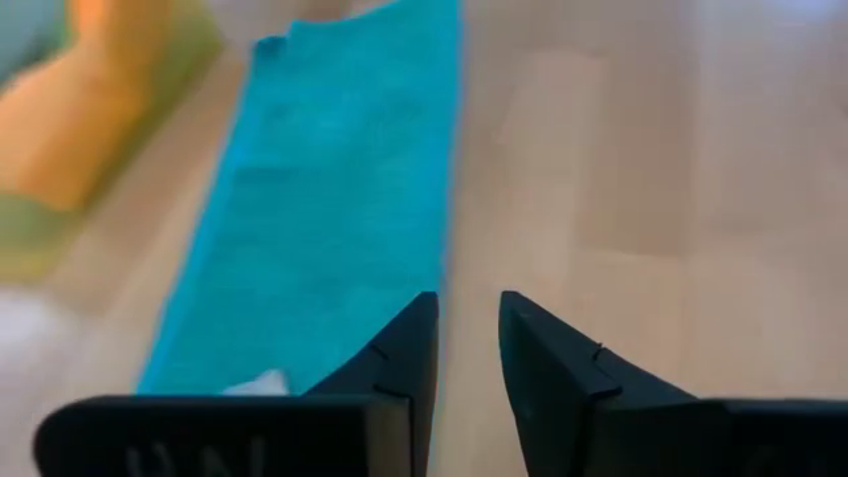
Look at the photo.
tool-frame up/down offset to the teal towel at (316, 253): down 0.025 m
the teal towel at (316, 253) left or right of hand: left
